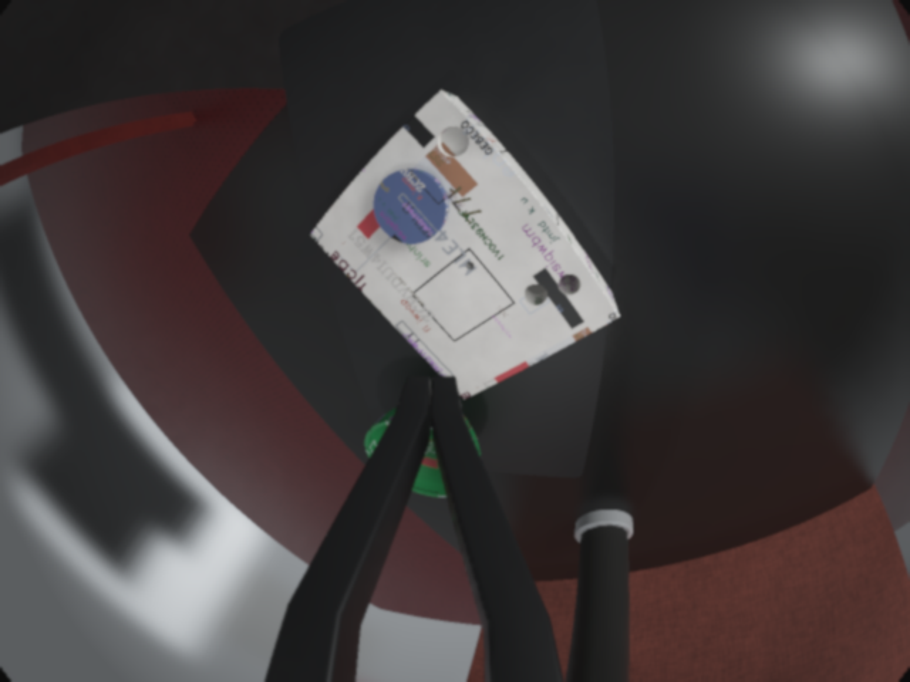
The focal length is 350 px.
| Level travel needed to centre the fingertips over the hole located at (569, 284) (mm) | 56 mm |
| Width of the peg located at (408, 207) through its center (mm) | 54 mm |
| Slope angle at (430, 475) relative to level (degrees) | 71 deg |
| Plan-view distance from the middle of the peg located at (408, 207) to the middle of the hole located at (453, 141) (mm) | 55 mm |
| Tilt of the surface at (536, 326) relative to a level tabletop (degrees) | 0 deg |
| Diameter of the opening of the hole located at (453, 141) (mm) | 21 mm |
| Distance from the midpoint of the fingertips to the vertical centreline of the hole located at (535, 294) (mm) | 39 mm |
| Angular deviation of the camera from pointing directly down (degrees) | 36 deg |
